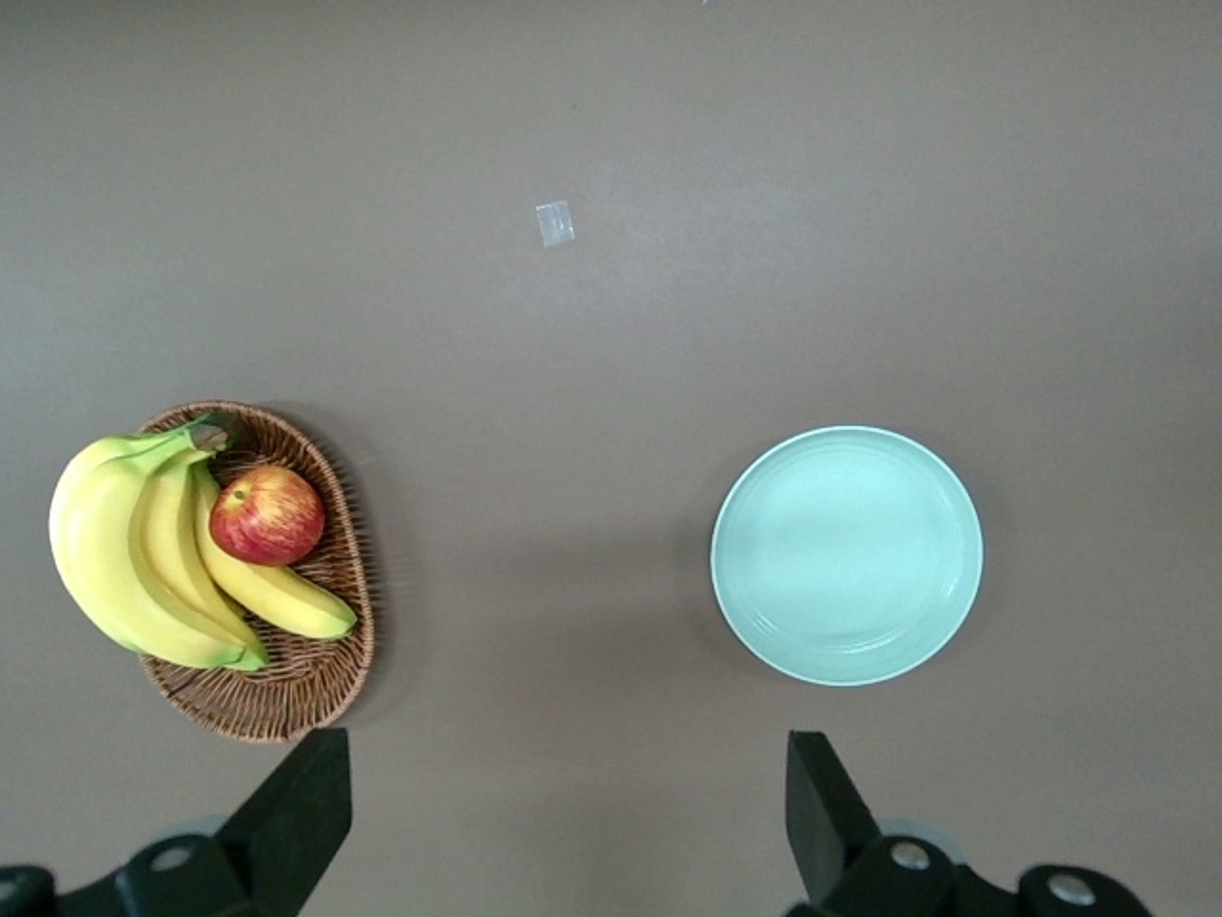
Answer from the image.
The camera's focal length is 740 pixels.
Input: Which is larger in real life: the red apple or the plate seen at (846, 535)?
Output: the plate
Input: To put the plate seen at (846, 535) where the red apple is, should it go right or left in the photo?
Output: left
